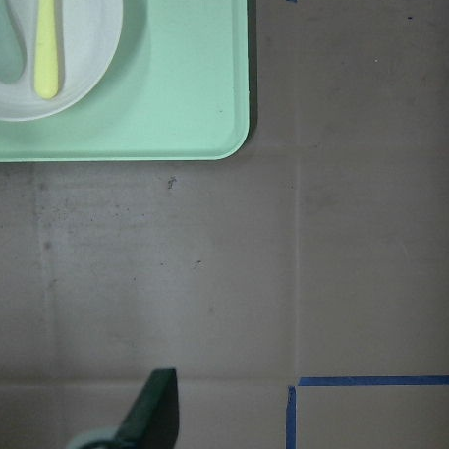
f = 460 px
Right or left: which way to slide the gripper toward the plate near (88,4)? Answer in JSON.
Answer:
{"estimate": "left"}
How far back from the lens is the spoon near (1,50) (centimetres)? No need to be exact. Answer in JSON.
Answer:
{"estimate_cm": 41}
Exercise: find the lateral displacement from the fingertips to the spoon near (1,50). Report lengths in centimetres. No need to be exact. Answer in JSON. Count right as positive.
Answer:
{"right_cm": -27}
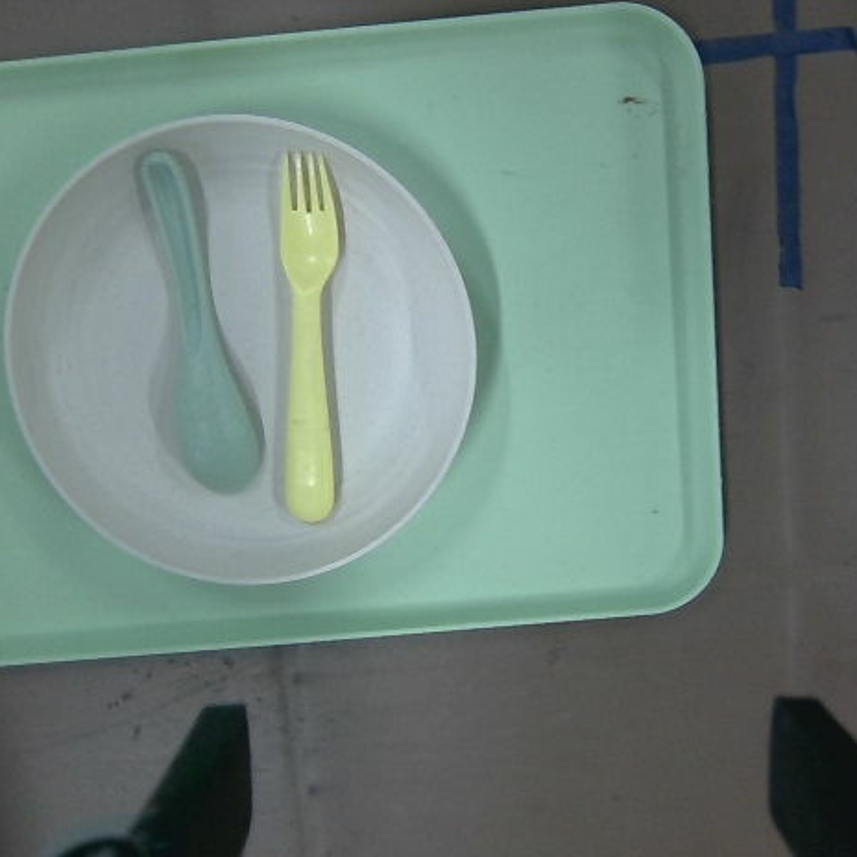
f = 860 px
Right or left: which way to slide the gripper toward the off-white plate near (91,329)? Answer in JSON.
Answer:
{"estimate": "left"}
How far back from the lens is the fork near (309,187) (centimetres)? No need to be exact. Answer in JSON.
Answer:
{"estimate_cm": 36}
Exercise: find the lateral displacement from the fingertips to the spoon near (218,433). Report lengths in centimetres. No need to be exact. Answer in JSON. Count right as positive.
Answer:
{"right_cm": -11}
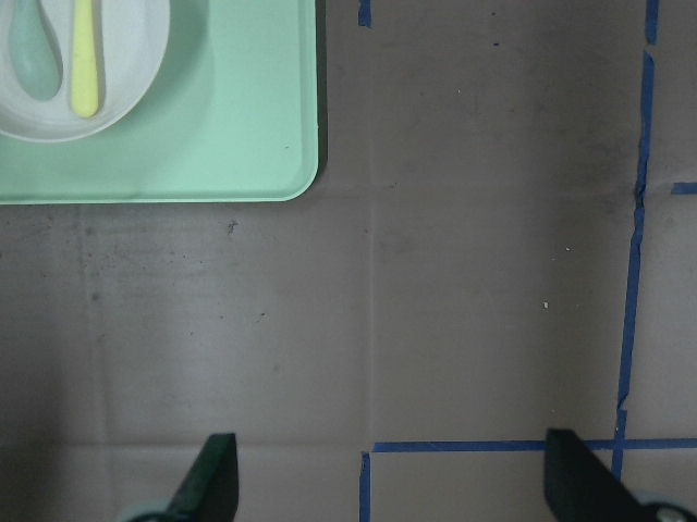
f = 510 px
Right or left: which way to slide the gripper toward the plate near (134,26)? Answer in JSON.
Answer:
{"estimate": "left"}
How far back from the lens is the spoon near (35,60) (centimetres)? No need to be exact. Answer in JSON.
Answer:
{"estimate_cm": 41}
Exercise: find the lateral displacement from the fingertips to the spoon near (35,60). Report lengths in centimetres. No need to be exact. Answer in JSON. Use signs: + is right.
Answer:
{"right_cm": -27}
